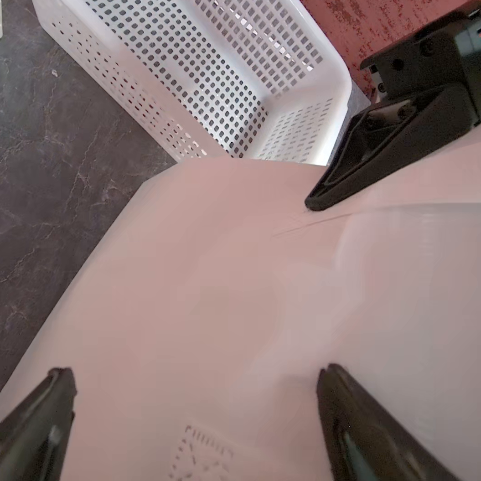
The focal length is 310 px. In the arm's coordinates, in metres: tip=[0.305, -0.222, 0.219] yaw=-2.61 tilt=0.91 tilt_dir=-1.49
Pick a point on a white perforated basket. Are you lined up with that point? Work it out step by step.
White perforated basket: pixel (177, 16)
Spot straight below the gripper: (81, 339)
Gap right in the picture ≈ 0.079 m
Gap up in the picture ≈ 0.375 m
Picture right, in the arm's axes = (cos(yaw), sin(yaw)) = (cos(-2.61), sin(-2.61)) = (-0.862, -0.507)
Picture up, in the arm's axes = (-sin(yaw), cos(yaw)) = (0.507, -0.862)
Move = gap right * picture right + gap up * picture up = 0.079 * (-0.862, -0.507) + 0.375 * (0.507, -0.862) = (0.122, -0.363) m
Target = tip + move = (0.305, -0.222) + (0.122, -0.363) = (0.427, -0.585) m
Distance to move = sqrt(0.122^2 + (-0.363)^2) = 0.383 m
Lined up (within 0.02 m)? 0.383 >= 0.02, so no
